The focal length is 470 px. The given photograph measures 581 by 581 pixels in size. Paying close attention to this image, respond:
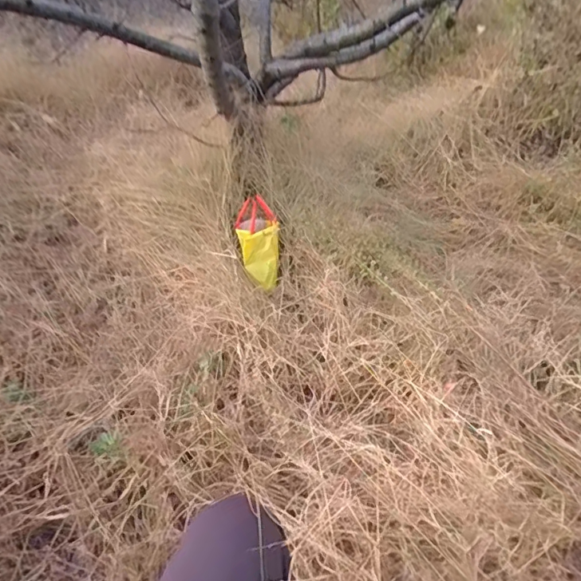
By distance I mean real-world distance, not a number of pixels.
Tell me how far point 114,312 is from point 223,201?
51.3 centimetres

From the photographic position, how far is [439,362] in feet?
3.908

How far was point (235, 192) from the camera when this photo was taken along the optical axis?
169.8 cm

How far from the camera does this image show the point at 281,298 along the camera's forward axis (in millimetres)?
1459

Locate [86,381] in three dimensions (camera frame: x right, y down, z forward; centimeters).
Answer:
(-53.0, 23.5, 121.2)

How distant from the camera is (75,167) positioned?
99.52 inches

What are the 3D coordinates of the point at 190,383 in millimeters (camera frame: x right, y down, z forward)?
(-241, 224, 1124)

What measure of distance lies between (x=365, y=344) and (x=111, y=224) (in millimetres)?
1218

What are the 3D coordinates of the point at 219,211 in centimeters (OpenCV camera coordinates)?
(-23.8, -26.7, 156.9)

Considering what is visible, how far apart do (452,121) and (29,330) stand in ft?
6.117

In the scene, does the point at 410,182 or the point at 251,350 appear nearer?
the point at 251,350

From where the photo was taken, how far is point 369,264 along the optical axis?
1434 mm

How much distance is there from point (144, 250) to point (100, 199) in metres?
0.444

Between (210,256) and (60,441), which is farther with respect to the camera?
(210,256)

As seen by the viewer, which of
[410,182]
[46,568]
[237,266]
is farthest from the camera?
[410,182]

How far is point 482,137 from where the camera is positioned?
2.074 meters

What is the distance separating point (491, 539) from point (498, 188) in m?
1.528

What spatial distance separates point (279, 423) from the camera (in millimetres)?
1023

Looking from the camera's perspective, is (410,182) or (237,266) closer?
(237,266)

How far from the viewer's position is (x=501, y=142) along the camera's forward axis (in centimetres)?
216.8

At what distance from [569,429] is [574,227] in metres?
0.995

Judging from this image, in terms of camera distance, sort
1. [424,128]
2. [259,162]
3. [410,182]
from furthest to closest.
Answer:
[424,128] > [410,182] > [259,162]

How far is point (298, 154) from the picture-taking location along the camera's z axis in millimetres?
1842
